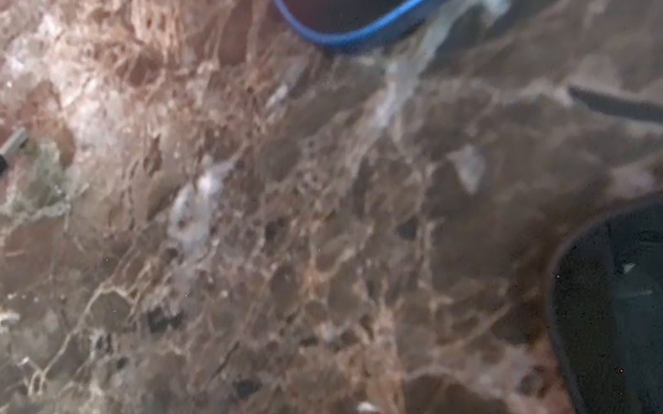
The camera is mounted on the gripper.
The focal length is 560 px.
Prompt: i need the depth for the spot at pixel <327, 298>
Options: 9.6 cm | 3.6 cm | 5.9 cm | 15.7 cm
Response: 9.6 cm

Prompt: What is the true 3D distance from the spot at pixel <485, 62> to the spot at pixel <582, 344>?
Options: 3.9 cm | 2.5 cm | 1.6 cm | 1.0 cm
Response: 3.9 cm

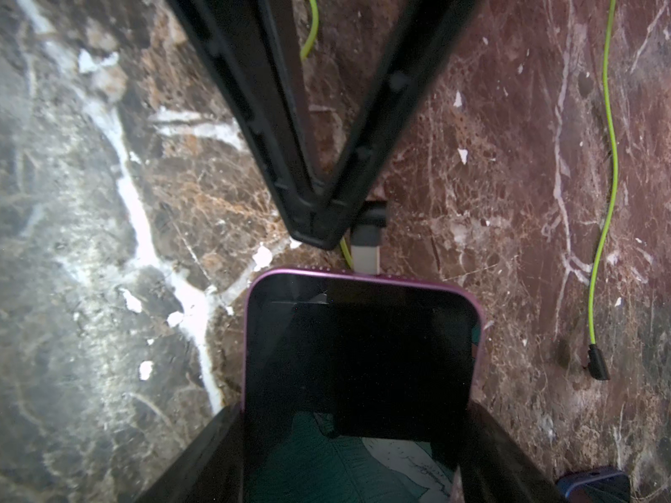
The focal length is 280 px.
Prompt: i need the depth for the phone seen at <362, 348>
Options: 18.0 cm | 8.5 cm | 1.9 cm | 4.0 cm
Response: 8.5 cm

Prompt: What is the true 3D distance from the spot at pixel <350, 418> to the phone seen at <362, 348>?
Options: 8.8 cm | 4.4 cm | 17.6 cm | 2.2 cm
Response: 2.2 cm

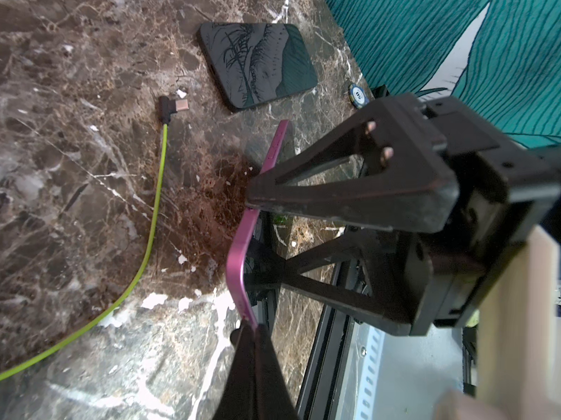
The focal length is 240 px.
Prompt: i need the depth for the loose plug seen at <173, 105>
Options: 15.4 cm | 23.3 cm
Response: 15.4 cm

Prompt: What is the true 3D distance from the loose plug seen at <173, 105> to the small round blue-and-white token seen at <358, 95>?
Options: 52.2 cm | 31.9 cm
Response: 31.9 cm

